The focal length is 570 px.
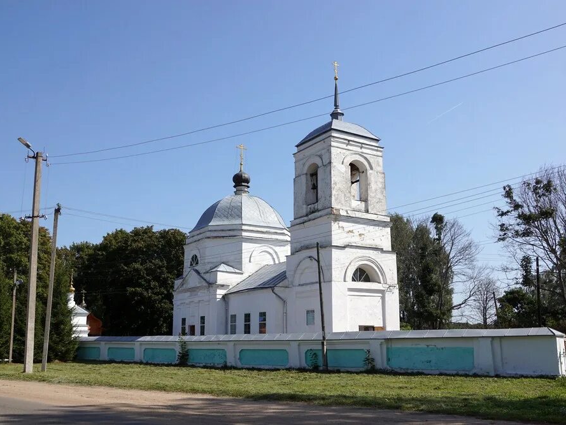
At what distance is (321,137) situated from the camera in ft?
90.7

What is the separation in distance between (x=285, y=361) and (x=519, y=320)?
2310 cm

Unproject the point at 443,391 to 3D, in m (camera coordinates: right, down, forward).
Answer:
(3.88, 4.33, 13.84)

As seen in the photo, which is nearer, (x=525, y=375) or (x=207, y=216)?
(x=525, y=375)

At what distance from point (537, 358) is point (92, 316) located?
40.9 meters

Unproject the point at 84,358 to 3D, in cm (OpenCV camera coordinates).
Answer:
(-1161, 855, 3365)

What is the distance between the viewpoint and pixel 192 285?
36.2 meters

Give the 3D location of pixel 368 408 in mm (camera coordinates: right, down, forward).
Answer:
(1724, 3920, 11484)

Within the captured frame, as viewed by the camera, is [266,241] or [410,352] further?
[266,241]

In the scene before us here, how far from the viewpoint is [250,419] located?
9870 millimetres

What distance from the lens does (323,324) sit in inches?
843

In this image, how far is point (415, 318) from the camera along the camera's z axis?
148 feet

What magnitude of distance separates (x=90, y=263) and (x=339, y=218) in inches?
1272

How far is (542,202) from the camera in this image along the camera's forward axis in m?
33.2

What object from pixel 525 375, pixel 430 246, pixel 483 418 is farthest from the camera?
pixel 430 246

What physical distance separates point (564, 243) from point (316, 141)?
612 inches

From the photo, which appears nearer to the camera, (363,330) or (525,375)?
(525,375)

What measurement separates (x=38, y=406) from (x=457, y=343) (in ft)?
39.8

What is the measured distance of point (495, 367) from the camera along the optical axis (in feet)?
55.5

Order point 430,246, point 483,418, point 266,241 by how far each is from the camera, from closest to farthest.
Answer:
point 483,418, point 266,241, point 430,246

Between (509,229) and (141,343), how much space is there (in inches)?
877

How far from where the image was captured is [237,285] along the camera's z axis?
3436 cm

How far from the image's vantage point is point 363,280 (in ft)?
88.4
